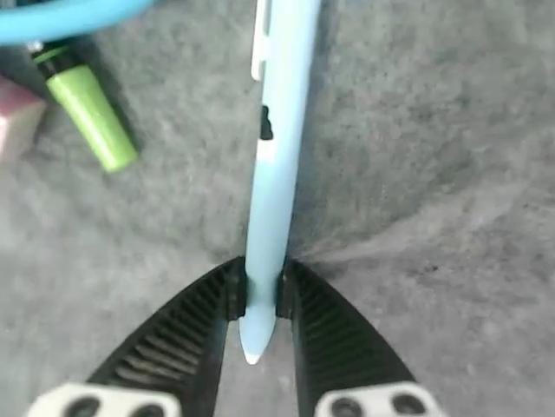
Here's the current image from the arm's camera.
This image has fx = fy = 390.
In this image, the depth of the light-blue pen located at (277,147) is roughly 10.1 cm.
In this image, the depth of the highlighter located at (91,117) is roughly 10.2 cm.
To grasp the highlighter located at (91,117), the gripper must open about 1.1 cm.
